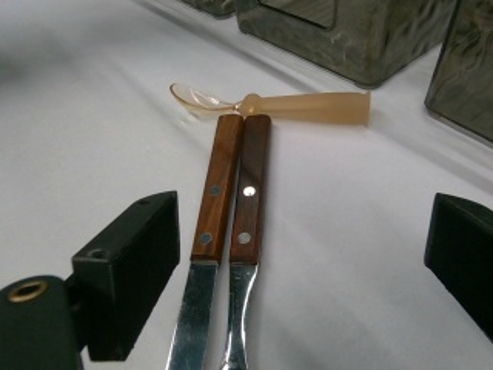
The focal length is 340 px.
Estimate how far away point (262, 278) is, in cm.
14.7
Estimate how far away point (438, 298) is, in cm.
13.3
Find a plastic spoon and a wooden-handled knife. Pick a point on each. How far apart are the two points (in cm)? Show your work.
Plastic spoon: at (282, 104), depth ≈ 20.7 cm
Wooden-handled knife: at (208, 208), depth ≈ 16.2 cm
Difference in the image plane ≈ 7.2 cm
Depth difference = 20.7 - 16.2 = 4.5 cm
Straight-line distance = sqrt(difference in the image plane^2 + depth difference^2) = sqrt(7.2^2 + 4.5^2) = 8.5 cm
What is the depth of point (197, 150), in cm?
20.4
